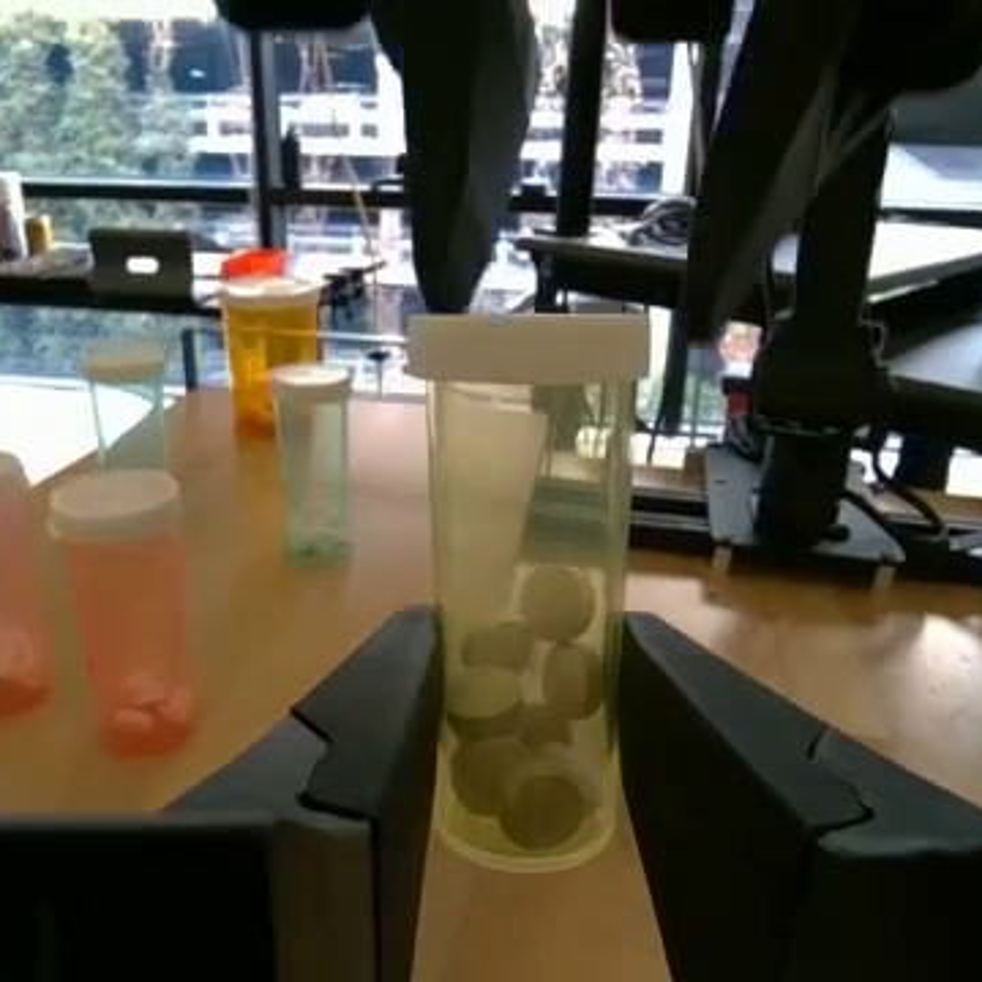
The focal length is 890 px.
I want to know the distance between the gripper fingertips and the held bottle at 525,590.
1.6 cm.
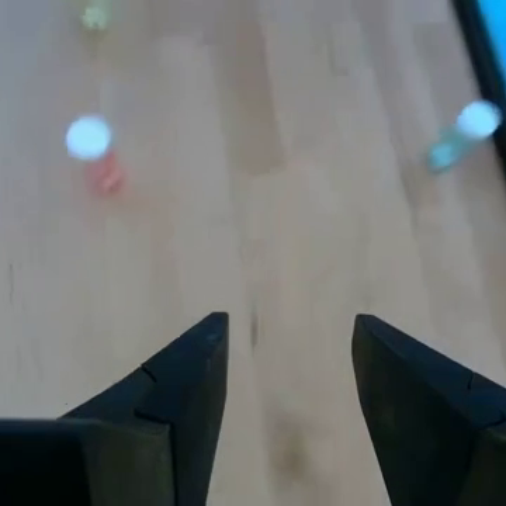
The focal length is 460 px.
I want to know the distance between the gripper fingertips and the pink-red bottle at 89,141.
23.3 cm.
